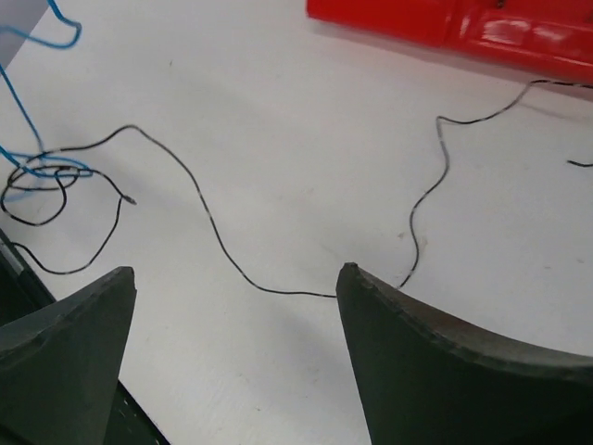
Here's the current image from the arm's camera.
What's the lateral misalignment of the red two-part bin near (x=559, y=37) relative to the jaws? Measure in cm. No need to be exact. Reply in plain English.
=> The TCP must translate sideways to align with the red two-part bin near (x=559, y=37), by 19 cm right.
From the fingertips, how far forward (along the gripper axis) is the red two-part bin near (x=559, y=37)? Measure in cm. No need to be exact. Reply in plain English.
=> Only counting the approach direction, the red two-part bin near (x=559, y=37) is forward of the fingertip plane by 16 cm.
